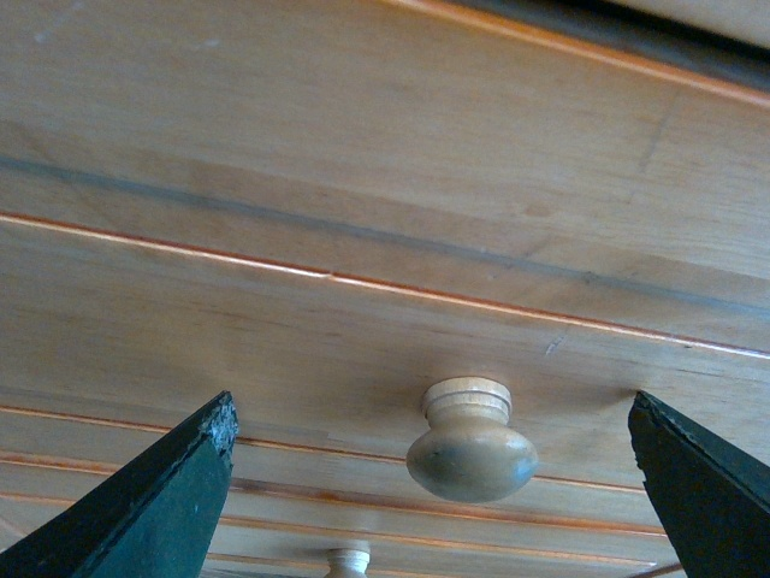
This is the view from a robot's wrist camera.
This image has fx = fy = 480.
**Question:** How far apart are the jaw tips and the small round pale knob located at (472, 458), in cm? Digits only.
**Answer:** 1.7

